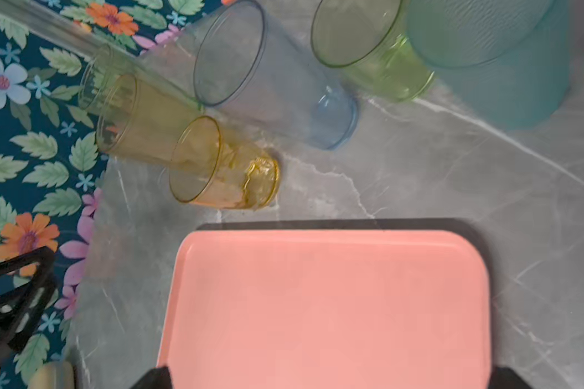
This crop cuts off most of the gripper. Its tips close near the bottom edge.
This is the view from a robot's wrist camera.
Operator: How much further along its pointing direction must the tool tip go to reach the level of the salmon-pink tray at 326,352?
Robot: Looks like 16.1 cm.
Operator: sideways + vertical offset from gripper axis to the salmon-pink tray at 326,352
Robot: It's 0.3 cm right and 18.8 cm down in the gripper's frame.
